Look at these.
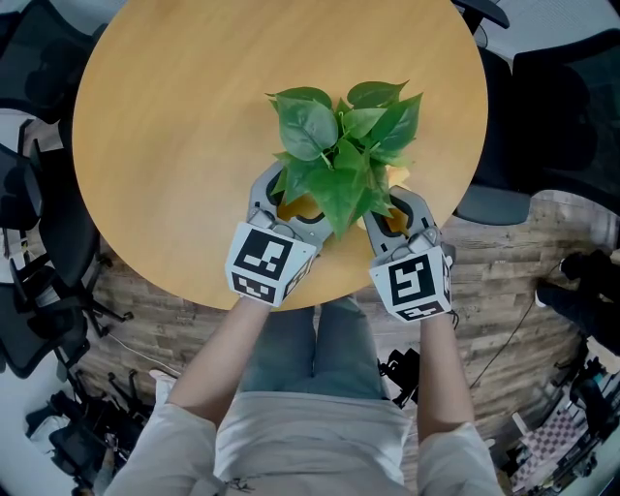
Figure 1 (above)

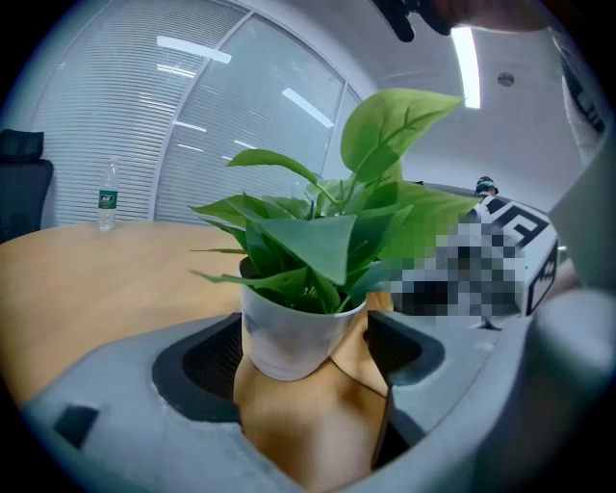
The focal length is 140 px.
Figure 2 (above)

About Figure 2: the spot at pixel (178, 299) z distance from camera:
157 millimetres
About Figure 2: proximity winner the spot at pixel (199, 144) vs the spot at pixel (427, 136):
the spot at pixel (199, 144)
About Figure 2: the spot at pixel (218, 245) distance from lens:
414 millimetres
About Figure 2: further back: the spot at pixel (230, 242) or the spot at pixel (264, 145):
the spot at pixel (264, 145)
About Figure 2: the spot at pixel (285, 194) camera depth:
1015 millimetres
